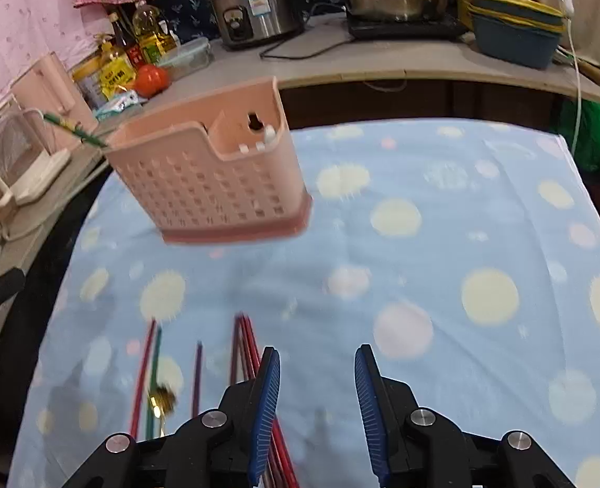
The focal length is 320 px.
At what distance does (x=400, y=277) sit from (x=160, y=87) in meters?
0.764

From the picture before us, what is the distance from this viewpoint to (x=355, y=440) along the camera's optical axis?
0.635 ft

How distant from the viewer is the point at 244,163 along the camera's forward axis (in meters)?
0.268

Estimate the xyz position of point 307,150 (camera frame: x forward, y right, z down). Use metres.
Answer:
(0.424, 0.009, -0.126)

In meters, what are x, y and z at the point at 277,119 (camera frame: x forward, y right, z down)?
(0.291, -0.022, -0.117)

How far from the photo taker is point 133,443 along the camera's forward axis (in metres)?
0.060

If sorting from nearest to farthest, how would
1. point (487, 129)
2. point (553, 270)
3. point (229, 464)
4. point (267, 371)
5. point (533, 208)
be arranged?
1. point (229, 464)
2. point (267, 371)
3. point (553, 270)
4. point (533, 208)
5. point (487, 129)

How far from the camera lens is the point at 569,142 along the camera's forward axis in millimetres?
578

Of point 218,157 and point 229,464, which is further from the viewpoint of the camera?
point 218,157

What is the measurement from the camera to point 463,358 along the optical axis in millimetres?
210

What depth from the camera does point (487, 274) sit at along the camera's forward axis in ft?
0.815

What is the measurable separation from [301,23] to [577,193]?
0.827 meters

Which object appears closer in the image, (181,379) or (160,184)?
(181,379)

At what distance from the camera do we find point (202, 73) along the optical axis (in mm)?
733

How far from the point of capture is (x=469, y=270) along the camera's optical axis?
10.07 inches

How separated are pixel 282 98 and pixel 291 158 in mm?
447

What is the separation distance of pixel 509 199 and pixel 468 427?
9.47 inches

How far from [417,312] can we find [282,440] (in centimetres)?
14.5

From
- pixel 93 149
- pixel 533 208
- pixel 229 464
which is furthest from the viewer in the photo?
pixel 93 149

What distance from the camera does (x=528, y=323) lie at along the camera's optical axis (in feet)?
0.688

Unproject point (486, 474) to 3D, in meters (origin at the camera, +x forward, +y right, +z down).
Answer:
(0.054, 0.045, 0.054)

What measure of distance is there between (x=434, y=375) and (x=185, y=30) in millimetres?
1368

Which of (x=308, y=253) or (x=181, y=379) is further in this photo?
(x=308, y=253)
